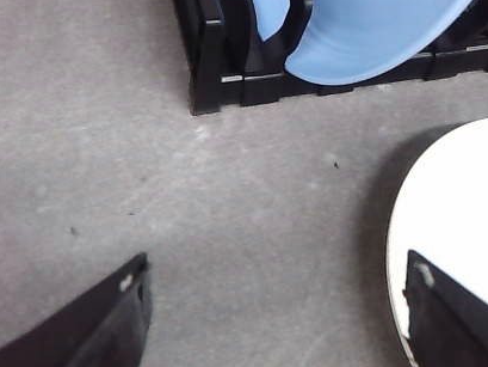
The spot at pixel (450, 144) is 22 mm above the work surface.
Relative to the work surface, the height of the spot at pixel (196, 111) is 0 mm.
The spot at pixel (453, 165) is 16 mm above the work surface.
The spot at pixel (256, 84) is 18 mm above the work surface.
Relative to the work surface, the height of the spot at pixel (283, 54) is 36 mm.
